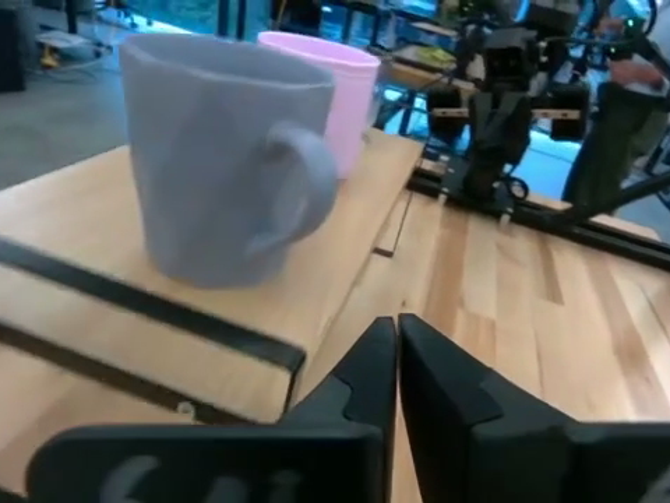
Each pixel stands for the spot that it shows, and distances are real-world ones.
Q1. Judging from the image, how far is the spot at (198, 59) from the spot at (97, 88)?
A1. 3973 mm

Q2. please estimate depth for the spot at (401, 362)
A2. 88 mm

Q3. Can the camera see the grey-blue mug right now? Yes or no?
A3. Yes

